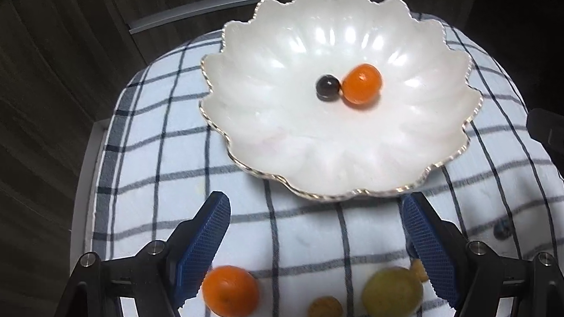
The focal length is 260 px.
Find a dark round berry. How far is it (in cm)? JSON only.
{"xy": [328, 87], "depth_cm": 27.3}
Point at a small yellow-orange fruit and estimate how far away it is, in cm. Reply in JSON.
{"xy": [326, 311], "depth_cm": 15.9}
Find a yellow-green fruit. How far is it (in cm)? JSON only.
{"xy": [391, 294], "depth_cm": 15.0}
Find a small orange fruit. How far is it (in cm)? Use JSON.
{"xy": [361, 84], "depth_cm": 26.0}
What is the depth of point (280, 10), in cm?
31.4
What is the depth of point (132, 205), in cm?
21.8
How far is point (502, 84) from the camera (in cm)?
30.9
